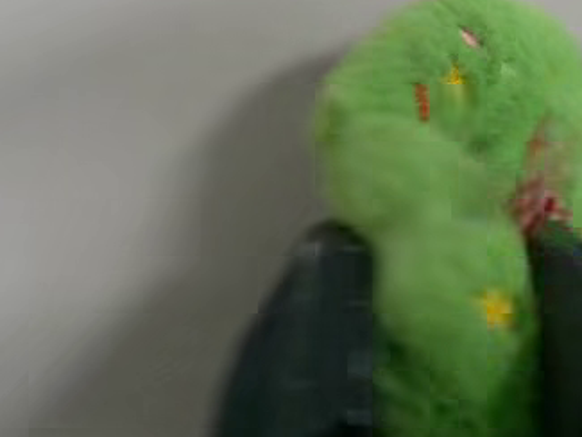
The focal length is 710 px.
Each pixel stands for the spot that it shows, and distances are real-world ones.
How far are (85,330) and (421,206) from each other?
0.057m

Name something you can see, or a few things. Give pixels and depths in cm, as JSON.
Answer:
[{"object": "fluffy green charm", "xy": [462, 153], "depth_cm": 8.9}]

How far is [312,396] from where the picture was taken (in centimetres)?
6.3

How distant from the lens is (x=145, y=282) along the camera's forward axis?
0.113 meters

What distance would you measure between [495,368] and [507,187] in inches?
1.16

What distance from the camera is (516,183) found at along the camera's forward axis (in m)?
0.091

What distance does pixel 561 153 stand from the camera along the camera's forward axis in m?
0.096

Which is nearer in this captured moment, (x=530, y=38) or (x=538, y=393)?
(x=538, y=393)

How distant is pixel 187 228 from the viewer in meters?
0.118

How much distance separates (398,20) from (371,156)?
0.028 m

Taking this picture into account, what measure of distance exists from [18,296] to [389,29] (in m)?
0.069

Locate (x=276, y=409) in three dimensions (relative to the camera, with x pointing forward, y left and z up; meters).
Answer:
(0.062, 0.001, -0.016)

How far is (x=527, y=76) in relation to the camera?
98 millimetres

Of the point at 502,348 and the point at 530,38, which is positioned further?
the point at 530,38

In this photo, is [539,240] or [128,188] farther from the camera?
[128,188]

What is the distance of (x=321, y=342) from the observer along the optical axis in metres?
0.067

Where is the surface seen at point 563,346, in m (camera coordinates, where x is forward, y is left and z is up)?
(0.068, -0.027, -0.013)

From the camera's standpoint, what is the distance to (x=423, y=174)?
8.3 cm
